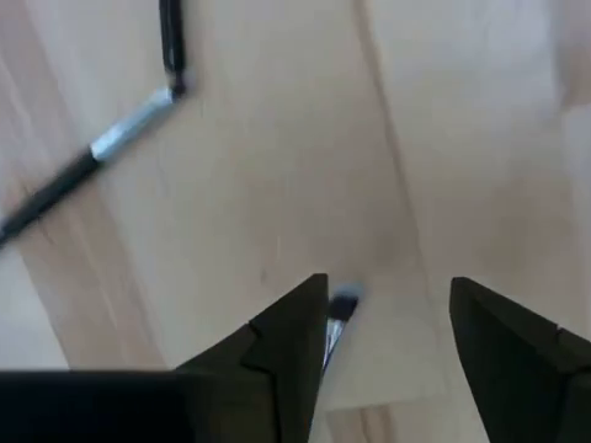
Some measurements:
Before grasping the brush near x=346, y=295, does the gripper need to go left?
yes
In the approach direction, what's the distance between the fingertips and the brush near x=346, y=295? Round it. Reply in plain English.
Projected onto the approach axis, the distance from the fingertips to the brush near x=346, y=295 comes to 1 cm.
